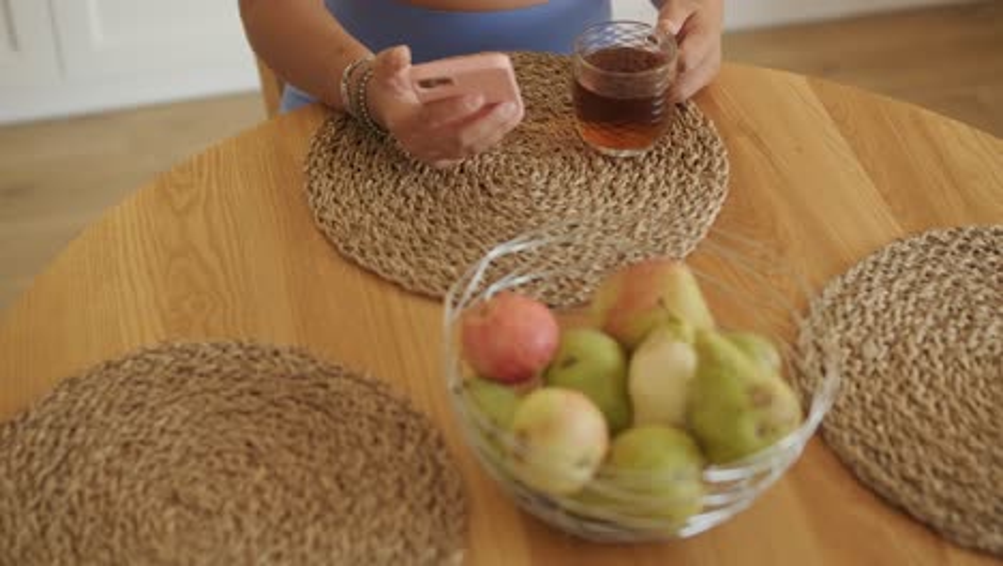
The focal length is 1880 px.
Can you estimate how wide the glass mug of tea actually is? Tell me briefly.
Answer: 0.08 m, roughly.
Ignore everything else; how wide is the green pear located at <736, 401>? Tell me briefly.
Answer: Just about 0.07 m.
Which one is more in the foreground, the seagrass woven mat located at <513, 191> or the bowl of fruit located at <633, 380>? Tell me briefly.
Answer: That's the bowl of fruit.
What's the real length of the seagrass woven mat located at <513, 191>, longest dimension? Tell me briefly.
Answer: 0.35 m.
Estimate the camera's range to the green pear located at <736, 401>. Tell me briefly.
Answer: That's 1.25 m.
